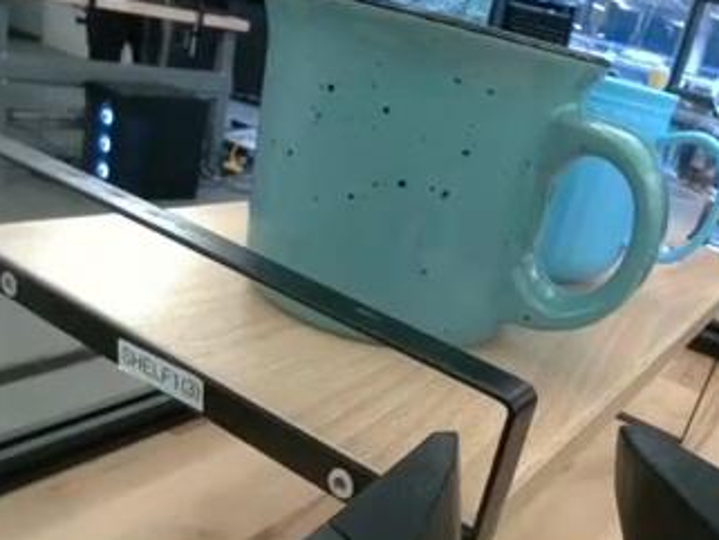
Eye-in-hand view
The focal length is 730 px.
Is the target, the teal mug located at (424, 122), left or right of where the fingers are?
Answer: Left.
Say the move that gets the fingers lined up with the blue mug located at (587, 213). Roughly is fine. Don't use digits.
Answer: Right three centimetres, then up one centimetre.
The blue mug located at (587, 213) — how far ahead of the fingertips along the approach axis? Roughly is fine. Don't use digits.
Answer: Seventeen centimetres.
